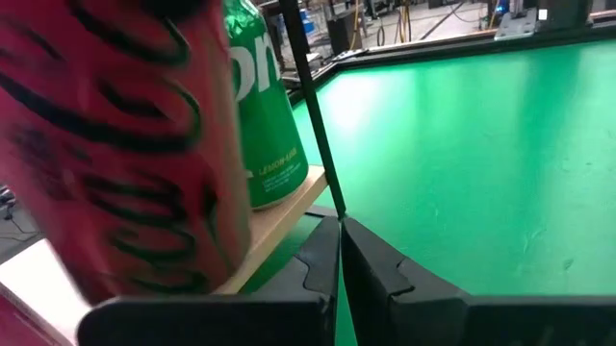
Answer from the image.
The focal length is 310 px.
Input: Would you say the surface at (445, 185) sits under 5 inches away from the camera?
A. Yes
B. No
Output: B.
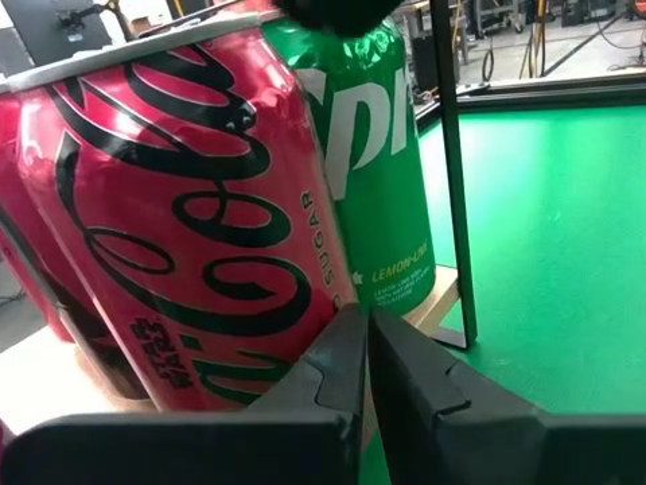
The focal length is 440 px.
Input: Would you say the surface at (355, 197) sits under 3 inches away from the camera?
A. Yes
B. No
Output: B.
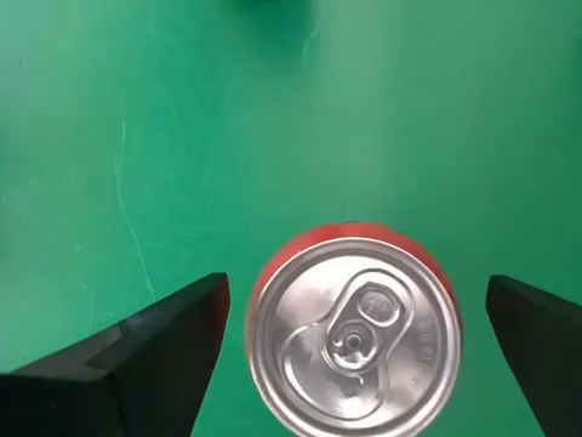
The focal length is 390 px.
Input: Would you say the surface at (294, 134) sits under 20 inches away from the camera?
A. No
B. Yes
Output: B.
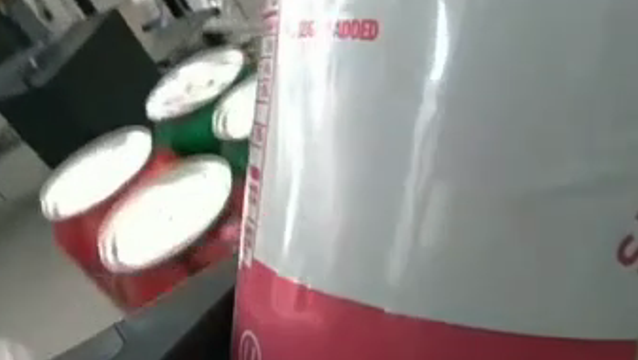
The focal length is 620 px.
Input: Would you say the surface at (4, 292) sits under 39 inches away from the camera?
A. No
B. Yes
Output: A.
